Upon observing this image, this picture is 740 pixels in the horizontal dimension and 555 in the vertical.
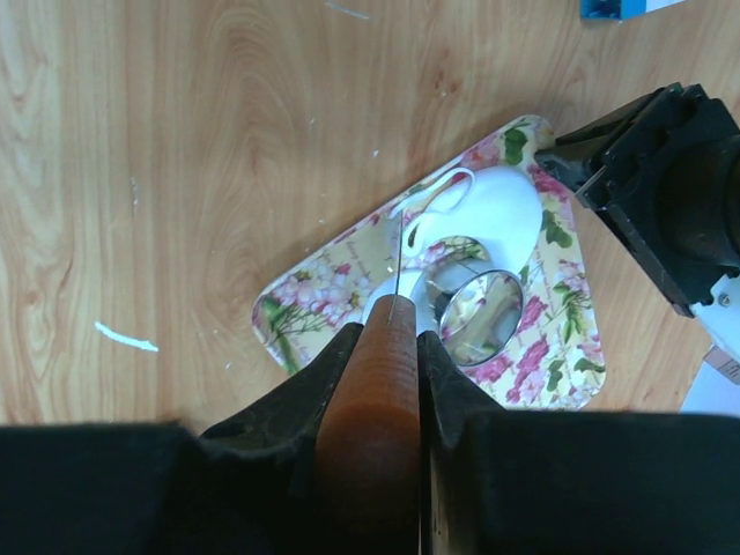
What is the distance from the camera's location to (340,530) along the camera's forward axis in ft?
0.278

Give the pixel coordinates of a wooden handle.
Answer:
(374, 405)

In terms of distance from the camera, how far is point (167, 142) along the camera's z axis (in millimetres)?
229

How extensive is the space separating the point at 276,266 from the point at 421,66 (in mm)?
133

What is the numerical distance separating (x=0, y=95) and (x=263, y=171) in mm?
104

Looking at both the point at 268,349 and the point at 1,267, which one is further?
the point at 268,349

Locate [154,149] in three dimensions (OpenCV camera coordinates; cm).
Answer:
(-9.6, -5.7, 22.9)

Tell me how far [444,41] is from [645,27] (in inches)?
6.10

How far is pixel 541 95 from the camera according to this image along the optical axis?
11.84 inches

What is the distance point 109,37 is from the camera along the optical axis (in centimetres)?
20.5

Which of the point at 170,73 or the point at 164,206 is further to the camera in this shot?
the point at 164,206

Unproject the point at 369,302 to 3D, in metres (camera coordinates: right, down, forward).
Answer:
(0.000, 0.015, 0.310)

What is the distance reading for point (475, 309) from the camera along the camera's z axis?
326 mm

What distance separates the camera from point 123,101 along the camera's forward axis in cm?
21.6

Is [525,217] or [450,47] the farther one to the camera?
[525,217]

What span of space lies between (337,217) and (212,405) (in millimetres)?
133

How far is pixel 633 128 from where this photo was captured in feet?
0.722

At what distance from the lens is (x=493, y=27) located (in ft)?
0.877
